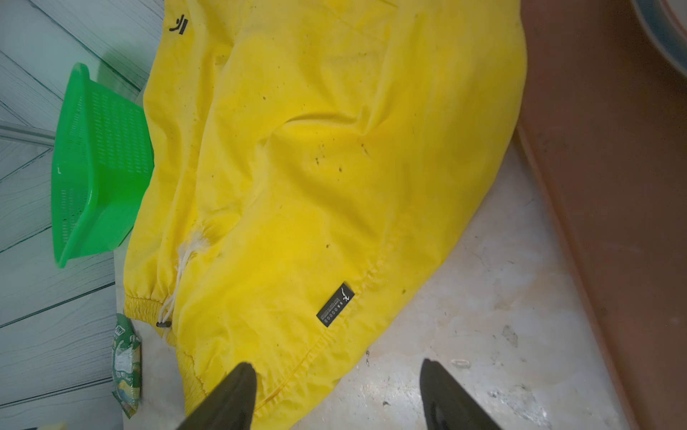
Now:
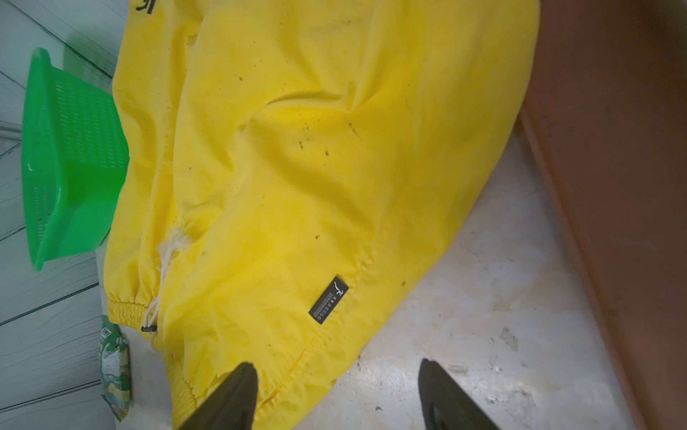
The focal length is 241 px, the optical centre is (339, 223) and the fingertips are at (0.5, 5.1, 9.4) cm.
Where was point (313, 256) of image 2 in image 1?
[323, 263]
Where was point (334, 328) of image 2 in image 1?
[339, 331]
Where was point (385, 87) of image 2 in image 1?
[395, 114]
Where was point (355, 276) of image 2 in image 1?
[361, 283]
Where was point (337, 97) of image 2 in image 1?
[352, 120]
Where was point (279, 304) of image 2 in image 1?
[289, 306]
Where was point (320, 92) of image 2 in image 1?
[336, 113]
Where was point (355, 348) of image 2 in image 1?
[358, 350]
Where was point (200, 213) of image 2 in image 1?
[220, 218]
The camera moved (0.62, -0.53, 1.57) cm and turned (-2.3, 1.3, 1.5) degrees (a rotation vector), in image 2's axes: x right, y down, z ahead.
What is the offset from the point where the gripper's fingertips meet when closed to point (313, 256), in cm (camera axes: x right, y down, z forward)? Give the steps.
In image 1: (323, 263)
Lens distortion: small
Corrected for the turn = (323, 263) rotated by (2.3, -1.3, -1.5) degrees = (319, 254)
Parallax in x = 319 - 313 = 6 px, too small to triangulate
Depth by eye ≈ 18.5 cm
Right of the camera ≈ -2.0 cm
Down from the camera ≈ 2.3 cm
Offset = (right, down, depth) - fingertips = (-2.0, 2.3, 18.5) - (0.5, 5.1, 9.4) = (-2.5, -2.8, 9.1) cm
Between the fingers? no
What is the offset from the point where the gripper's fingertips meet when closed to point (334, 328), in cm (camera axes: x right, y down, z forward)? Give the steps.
In image 1: (339, 331)
Lens distortion: small
Corrected for the turn = (339, 331) rotated by (2.3, -1.3, -1.5) degrees = (336, 320)
Parallax in y = 320 - 328 = -8 px, too small to triangulate
Depth by eye ≈ 17.9 cm
Right of the camera ≈ -0.4 cm
Down from the camera ≈ 7.2 cm
Offset = (right, down, depth) - fingertips = (-0.4, 7.2, 17.9) - (0.5, 5.1, 9.4) = (-0.9, 2.1, 8.5) cm
Between the fingers? no
